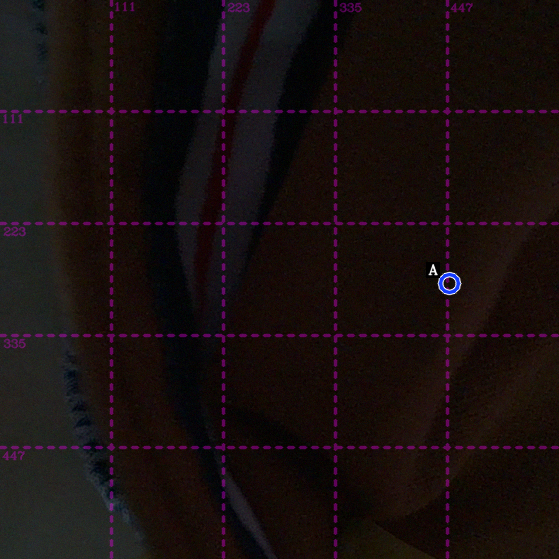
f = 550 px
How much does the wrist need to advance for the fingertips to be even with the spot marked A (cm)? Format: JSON {"estimate_cm": 1.4}
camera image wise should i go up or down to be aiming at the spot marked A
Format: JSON {"estimate": "up"}
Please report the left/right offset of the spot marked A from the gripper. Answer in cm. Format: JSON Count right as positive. {"right_cm": 2.7}
